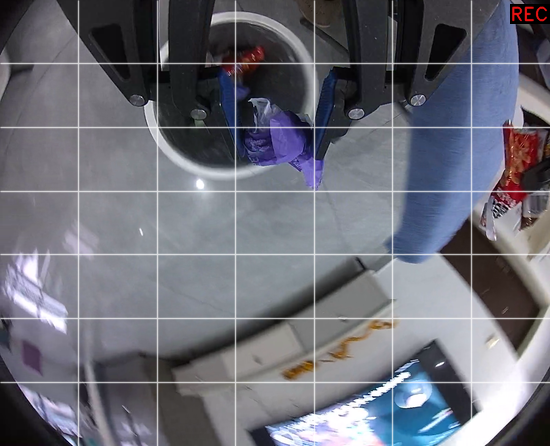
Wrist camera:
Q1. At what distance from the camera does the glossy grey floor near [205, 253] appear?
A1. roughly 77.7 cm

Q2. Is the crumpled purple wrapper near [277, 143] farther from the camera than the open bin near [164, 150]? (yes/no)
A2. no

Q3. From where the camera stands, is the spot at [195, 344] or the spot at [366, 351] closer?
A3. the spot at [366, 351]

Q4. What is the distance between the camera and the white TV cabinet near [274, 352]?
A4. roughly 115.4 cm

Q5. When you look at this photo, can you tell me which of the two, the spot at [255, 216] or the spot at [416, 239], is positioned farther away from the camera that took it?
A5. the spot at [255, 216]

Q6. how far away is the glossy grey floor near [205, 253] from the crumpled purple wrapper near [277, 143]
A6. roughly 75.8 cm

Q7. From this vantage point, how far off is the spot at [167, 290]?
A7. roughly 82.8 cm

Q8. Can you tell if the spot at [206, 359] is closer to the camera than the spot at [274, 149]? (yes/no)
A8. no

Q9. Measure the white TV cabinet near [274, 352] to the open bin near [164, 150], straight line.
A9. roughly 138.0 cm

